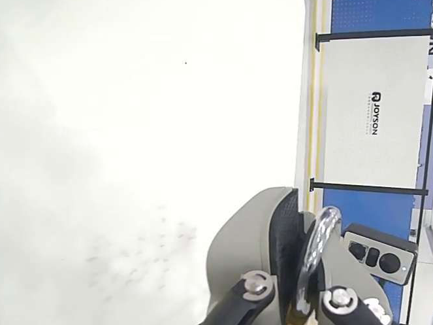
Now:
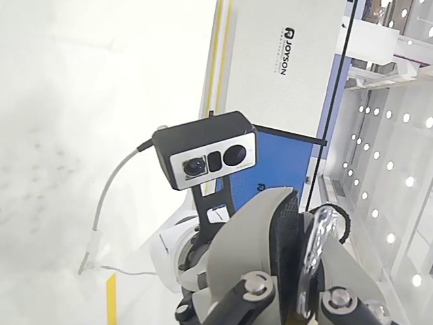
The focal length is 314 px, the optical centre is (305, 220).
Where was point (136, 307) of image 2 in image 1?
out of view
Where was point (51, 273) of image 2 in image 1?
[174, 324]
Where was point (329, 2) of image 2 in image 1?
[410, 59]
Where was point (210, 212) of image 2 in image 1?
hidden
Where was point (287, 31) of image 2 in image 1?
[374, 95]
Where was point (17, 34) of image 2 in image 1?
[147, 139]
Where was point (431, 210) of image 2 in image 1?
out of view
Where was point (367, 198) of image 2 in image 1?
out of view
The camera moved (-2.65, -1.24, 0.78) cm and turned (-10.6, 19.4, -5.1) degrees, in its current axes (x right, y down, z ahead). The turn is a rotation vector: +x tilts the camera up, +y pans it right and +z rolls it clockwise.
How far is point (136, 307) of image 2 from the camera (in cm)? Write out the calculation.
Match in image 1: out of view, so can't triangulate
Depth ~ 234.4 cm
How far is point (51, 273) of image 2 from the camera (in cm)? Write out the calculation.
Match in image 1: (174, 324)
Lens distortion: too large to triangulate
Depth ~ 30.0 cm
